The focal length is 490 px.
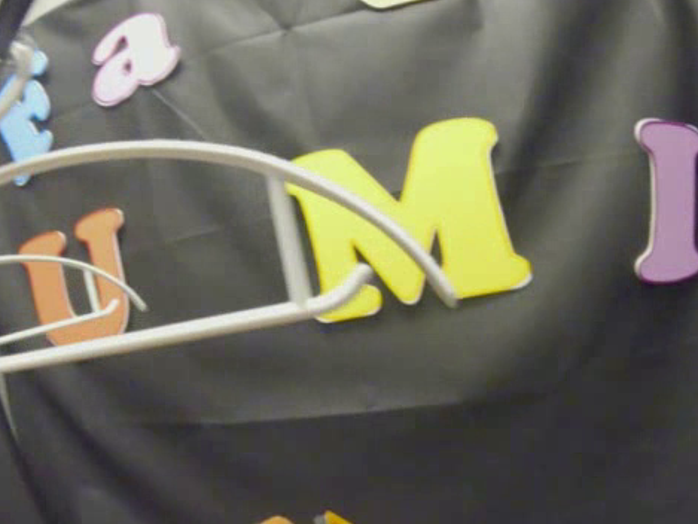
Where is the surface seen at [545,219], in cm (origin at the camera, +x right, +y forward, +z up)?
(30.0, 68.7, 8.2)

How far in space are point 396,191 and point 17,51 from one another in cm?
61.1

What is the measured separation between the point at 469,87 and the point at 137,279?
699 millimetres

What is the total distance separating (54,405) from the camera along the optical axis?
815mm

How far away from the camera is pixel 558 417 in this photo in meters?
0.68

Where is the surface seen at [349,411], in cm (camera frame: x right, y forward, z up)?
(0.3, 74.2, -27.6)

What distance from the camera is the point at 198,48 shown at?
81.1 centimetres

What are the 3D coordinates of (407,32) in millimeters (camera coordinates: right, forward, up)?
(110, 751, 465)

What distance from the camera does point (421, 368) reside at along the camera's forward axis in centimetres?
72.2

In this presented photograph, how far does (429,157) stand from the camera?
72.6cm

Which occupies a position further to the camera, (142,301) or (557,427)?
(142,301)

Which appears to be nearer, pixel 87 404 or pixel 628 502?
pixel 628 502

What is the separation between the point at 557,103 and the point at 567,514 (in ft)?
2.61

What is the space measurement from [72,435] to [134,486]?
0.604 feet

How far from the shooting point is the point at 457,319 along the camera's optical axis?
71.2 cm

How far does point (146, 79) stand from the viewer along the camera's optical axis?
0.82 meters

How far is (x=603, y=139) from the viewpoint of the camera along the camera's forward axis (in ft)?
2.18

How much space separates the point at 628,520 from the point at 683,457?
0.17m

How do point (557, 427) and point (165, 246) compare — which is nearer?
point (557, 427)

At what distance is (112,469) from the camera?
2.596 ft

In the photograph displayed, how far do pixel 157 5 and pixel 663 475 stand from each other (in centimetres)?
143.2
